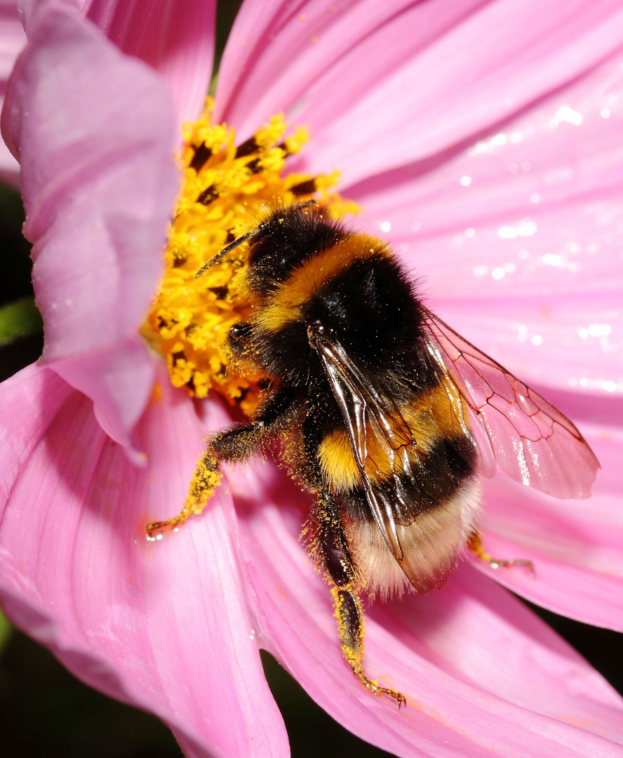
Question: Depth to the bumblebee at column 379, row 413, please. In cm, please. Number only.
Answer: 6.0

